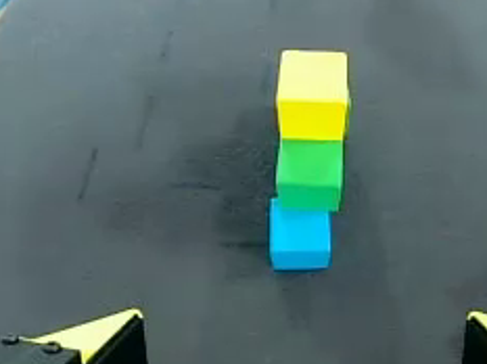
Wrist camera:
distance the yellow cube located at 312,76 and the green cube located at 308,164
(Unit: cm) The distance is about 4.1 cm.
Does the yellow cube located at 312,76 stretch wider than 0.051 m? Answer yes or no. no
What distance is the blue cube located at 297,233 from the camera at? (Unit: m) Estimated at 0.219 m.
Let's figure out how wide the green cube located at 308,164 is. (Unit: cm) About 3.0 cm.
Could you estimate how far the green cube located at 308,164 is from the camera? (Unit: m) The camera is 0.205 m from the green cube located at 308,164.
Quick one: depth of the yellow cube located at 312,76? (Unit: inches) Looks like 7.7 in.
